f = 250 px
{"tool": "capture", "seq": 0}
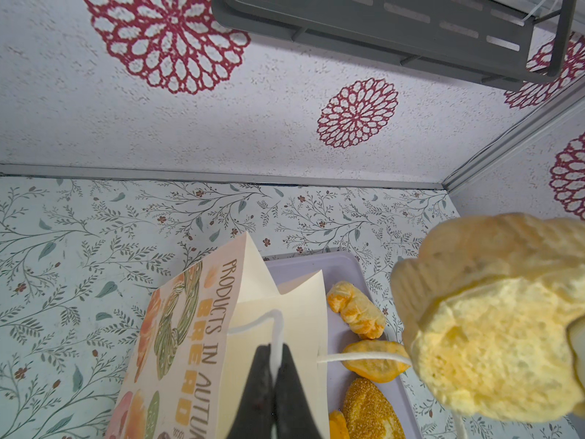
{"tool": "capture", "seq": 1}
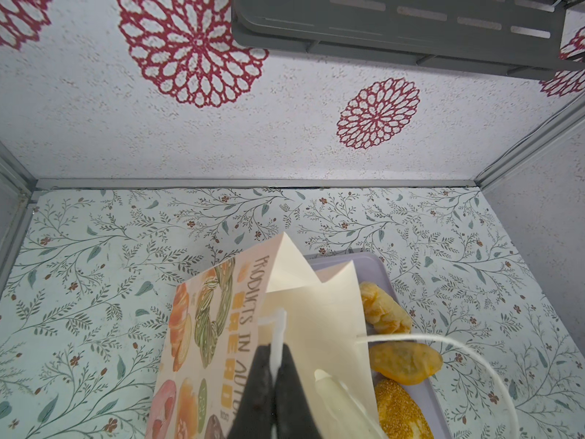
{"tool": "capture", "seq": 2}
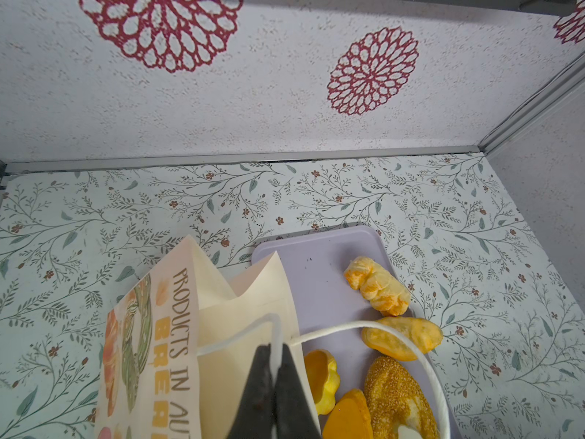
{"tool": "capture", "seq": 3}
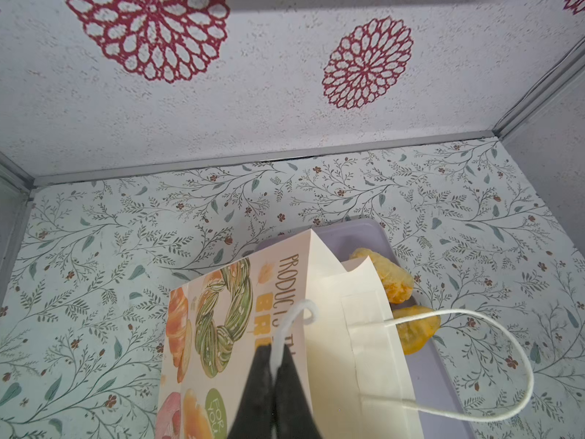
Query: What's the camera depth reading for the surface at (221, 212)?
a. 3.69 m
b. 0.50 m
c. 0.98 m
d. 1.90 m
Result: b.
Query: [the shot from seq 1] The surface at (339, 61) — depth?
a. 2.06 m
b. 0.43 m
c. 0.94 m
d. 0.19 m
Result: b.
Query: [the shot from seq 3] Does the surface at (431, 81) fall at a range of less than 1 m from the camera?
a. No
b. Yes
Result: b.
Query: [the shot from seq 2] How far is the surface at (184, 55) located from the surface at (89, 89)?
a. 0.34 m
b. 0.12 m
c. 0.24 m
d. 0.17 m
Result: d.
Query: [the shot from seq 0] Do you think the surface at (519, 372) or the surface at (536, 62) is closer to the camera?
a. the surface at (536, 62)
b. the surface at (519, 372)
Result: b.
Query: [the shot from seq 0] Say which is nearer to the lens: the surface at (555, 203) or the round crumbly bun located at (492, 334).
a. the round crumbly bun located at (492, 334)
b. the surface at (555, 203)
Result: a.
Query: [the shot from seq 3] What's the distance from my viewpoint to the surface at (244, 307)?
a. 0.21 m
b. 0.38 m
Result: a.
